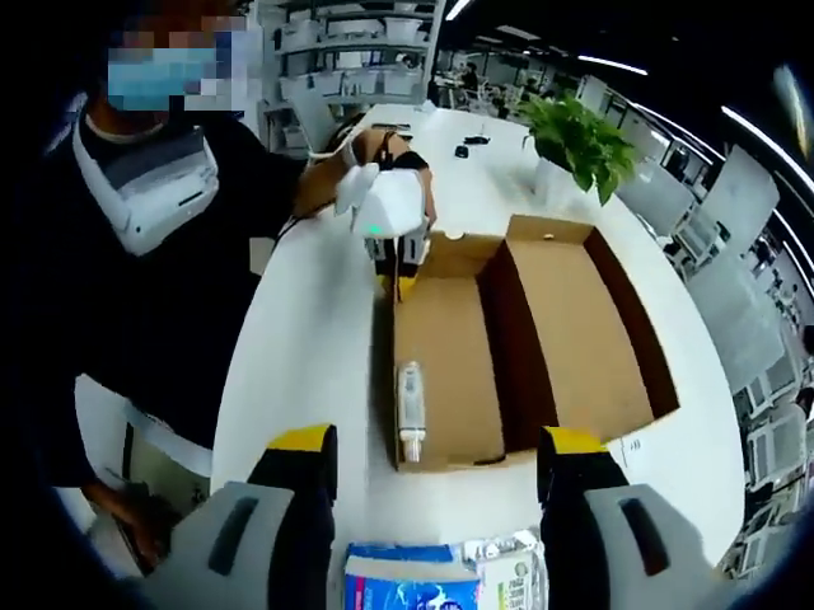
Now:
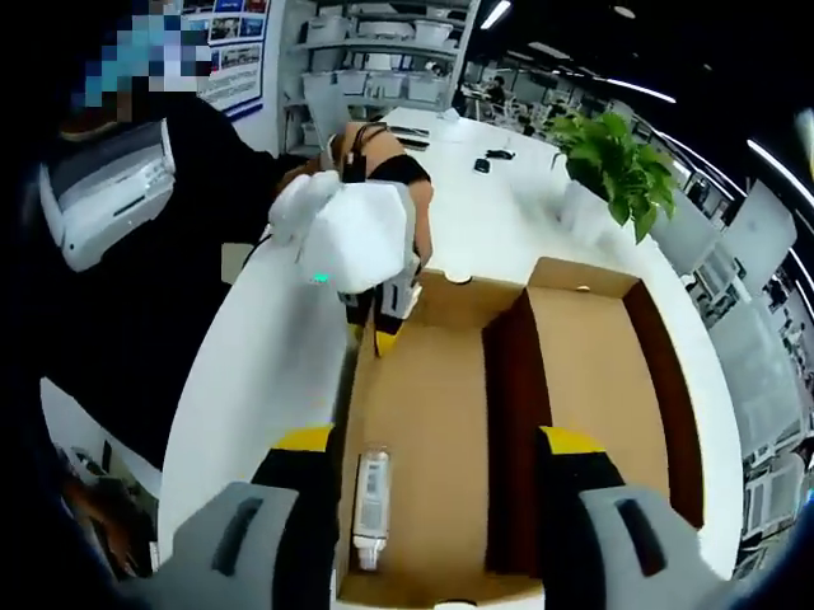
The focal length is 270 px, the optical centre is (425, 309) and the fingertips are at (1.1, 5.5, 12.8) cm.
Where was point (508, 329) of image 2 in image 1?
[495, 271]
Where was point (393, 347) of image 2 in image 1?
[412, 291]
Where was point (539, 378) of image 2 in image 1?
[524, 306]
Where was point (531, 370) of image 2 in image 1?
[516, 300]
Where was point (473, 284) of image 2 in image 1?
[466, 239]
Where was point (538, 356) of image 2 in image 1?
[521, 289]
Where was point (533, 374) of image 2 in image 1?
[519, 303]
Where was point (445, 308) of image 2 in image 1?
[447, 260]
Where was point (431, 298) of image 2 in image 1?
[436, 253]
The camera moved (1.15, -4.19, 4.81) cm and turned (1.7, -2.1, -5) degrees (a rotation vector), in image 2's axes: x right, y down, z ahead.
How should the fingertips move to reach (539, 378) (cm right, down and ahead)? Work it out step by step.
Match in image 1: (524, 306)
Lens distortion: too large to triangulate
Estimated depth ≈ 24.8 cm
Right of the camera ≈ 11.5 cm
Down from the camera ≈ 6.9 cm
From the fingertips = (right, down, depth) − fingertips = (11.5, 6.9, 24.8) − (1.1, 5.5, 12.8) = (10.4, 1.4, 12.0) cm
Is that point where the fingertips would close? no
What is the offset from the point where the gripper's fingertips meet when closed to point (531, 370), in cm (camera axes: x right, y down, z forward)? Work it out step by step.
Match in image 1: (516, 300)
Lens distortion: too large to triangulate
Estimated depth ≈ 26.7 cm
Right of the camera ≈ 11.3 cm
Down from the camera ≈ 6.5 cm
From the fingertips = (right, down, depth) − fingertips = (11.3, 6.5, 26.7) − (1.1, 5.5, 12.8) = (10.2, 1.0, 13.9) cm
Is that point where the fingertips would close? no
